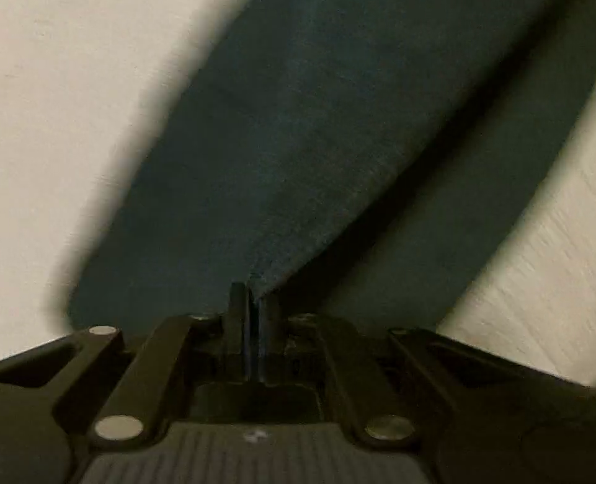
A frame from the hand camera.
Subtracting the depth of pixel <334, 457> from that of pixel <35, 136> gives 21.4 cm.
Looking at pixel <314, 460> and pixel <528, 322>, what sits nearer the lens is pixel <314, 460>.
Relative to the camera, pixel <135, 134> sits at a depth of 24.9 cm.
